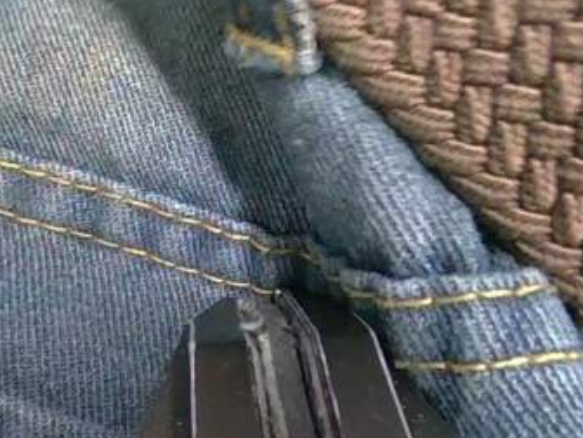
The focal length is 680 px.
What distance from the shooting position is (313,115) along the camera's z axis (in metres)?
0.083

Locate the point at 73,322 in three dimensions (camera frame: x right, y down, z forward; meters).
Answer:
(-0.030, 0.014, 0.091)

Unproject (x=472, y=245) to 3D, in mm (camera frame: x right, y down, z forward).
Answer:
(20, 3, 77)

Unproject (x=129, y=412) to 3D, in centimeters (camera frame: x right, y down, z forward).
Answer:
(-2.2, 2.7, 9.1)

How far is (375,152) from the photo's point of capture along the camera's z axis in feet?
0.260

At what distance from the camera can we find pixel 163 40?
101 mm

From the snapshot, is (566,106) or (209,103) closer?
(566,106)

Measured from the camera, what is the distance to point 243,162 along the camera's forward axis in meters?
0.098

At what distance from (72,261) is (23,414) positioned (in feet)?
0.072

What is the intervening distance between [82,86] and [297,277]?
4.1cm

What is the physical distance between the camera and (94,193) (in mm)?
95

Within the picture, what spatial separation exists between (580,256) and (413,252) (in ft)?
0.058

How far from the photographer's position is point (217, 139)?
0.099m

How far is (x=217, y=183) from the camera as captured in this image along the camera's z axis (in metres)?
0.098

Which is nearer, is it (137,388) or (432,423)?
(432,423)

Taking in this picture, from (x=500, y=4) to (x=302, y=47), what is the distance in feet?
0.069

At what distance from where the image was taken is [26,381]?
0.089 metres

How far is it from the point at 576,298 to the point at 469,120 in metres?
0.023

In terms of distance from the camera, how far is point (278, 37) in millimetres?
83

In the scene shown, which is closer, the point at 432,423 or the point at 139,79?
the point at 432,423
